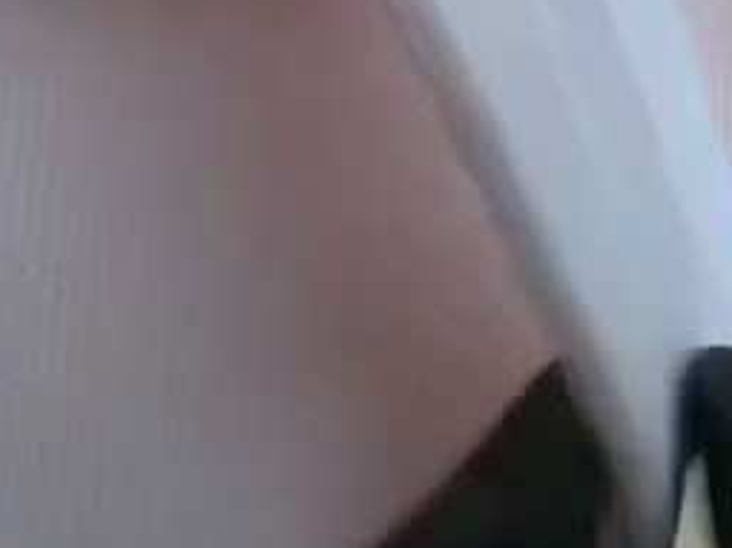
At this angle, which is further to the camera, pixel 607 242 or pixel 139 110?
pixel 139 110

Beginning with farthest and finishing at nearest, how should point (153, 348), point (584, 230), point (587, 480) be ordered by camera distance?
1. point (153, 348)
2. point (584, 230)
3. point (587, 480)

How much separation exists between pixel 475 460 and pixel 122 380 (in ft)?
0.220

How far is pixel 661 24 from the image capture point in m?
0.117

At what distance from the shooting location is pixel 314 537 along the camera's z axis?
13.2 centimetres

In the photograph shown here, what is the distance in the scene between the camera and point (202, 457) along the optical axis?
5.18 inches

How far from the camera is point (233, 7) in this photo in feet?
0.443

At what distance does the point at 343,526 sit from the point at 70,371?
0.041m

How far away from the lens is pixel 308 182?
13.9 centimetres

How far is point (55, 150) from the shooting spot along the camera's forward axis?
131 millimetres

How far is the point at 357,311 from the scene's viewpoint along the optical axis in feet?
0.453

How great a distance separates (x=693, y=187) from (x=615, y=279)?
24 millimetres

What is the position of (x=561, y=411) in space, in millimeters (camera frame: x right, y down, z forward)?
(18, 13, 84)

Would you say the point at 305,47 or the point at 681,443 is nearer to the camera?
the point at 681,443

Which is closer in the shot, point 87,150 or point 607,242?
point 607,242

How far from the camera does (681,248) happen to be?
0.104 m

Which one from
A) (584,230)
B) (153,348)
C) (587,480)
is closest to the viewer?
(587,480)

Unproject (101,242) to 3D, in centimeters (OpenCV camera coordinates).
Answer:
(-3.3, -0.4, 13.2)

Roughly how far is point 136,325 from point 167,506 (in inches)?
0.94

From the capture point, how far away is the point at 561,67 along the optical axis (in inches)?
3.90

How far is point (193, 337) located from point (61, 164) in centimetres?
2.8

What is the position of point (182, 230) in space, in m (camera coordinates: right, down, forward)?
(-0.024, -0.006, 0.137)
